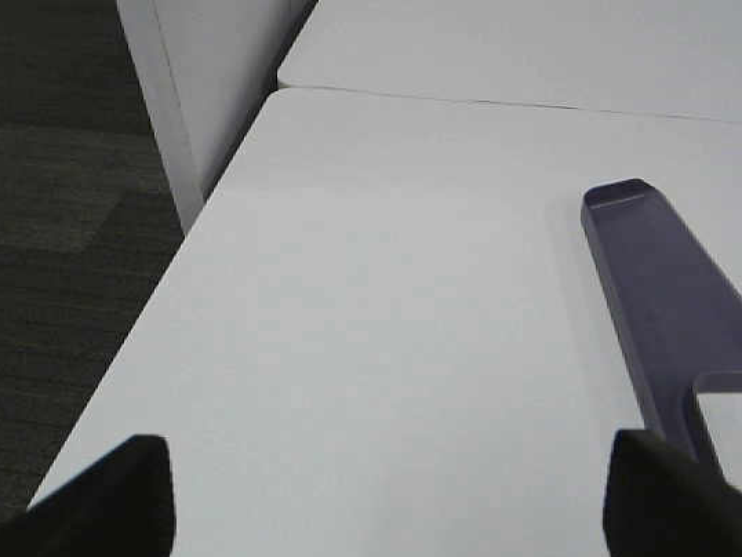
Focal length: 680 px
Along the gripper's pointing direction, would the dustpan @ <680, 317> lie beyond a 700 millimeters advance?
No
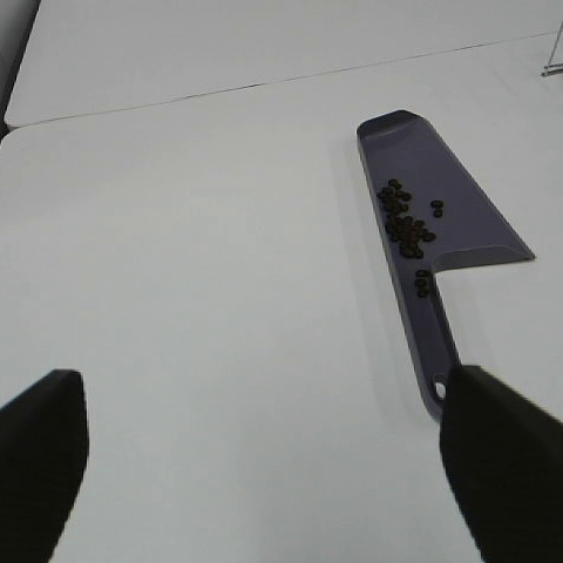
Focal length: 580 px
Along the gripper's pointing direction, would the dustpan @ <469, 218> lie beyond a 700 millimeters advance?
No
